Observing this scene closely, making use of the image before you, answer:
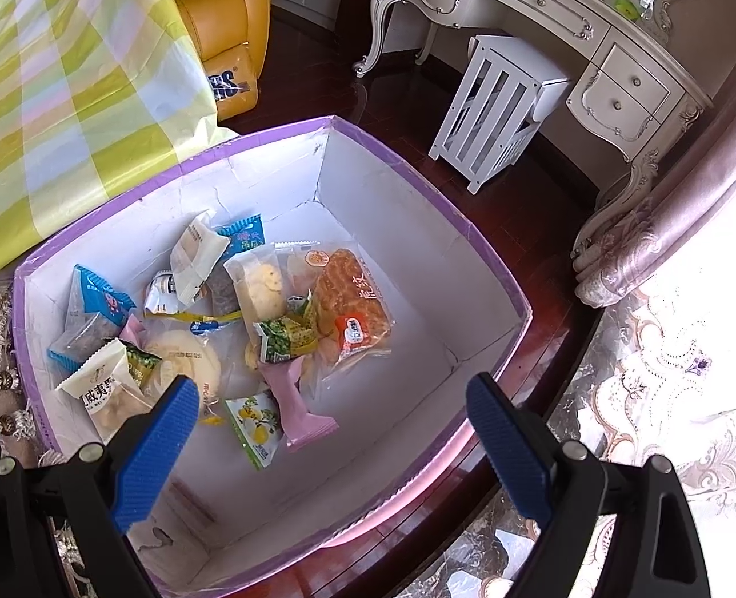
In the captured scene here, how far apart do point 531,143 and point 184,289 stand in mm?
1648

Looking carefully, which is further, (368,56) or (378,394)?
(368,56)

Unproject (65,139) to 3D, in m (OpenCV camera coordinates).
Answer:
(-0.232, -0.123, 0.176)

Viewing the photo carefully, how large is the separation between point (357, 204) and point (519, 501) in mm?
307

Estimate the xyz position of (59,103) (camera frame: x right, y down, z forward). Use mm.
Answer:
(-276, -177, 188)

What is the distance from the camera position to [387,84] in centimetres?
138.7

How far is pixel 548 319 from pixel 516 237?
30.6 cm

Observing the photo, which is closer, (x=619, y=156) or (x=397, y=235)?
(x=397, y=235)

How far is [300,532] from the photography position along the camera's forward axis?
168 millimetres

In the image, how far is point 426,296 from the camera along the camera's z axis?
33.0 centimetres

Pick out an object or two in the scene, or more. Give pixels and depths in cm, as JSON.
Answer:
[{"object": "purple-rimmed box", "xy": [460, 226], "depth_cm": 26.8}, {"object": "small green packet", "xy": [287, 338], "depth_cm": 24.6}, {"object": "cream pouch", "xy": [104, 387], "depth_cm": 17.1}, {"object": "pink bar", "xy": [298, 404], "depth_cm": 23.0}, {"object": "lemon-printed sachet", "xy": [252, 424], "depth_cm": 23.5}, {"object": "orange bread pack", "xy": [351, 301], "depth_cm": 27.8}]

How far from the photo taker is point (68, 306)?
0.215 metres

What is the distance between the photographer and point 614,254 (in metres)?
0.880

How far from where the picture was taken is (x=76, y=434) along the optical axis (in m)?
0.159

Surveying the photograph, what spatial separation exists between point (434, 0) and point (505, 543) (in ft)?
5.277

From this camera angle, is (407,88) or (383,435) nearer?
(383,435)

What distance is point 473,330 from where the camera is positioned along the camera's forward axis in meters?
0.300

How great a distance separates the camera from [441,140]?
109.9 cm
